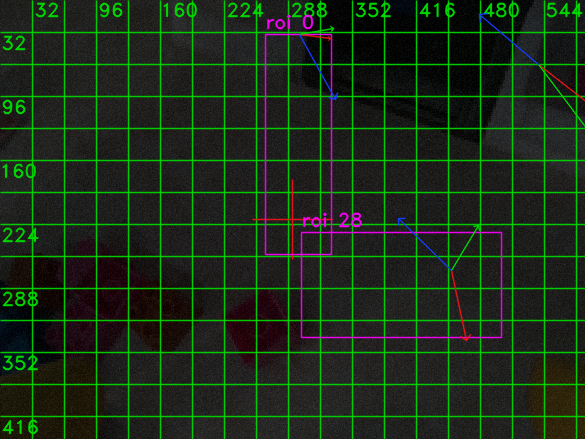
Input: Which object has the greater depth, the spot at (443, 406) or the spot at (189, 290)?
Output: The spot at (189, 290)
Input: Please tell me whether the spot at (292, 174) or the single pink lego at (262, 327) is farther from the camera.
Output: The spot at (292, 174)
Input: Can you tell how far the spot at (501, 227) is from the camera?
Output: Approx. 253mm
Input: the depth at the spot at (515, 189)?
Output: Approx. 259mm
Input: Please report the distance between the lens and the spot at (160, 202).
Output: Approx. 330mm
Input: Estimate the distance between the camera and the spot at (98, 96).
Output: Approx. 395mm
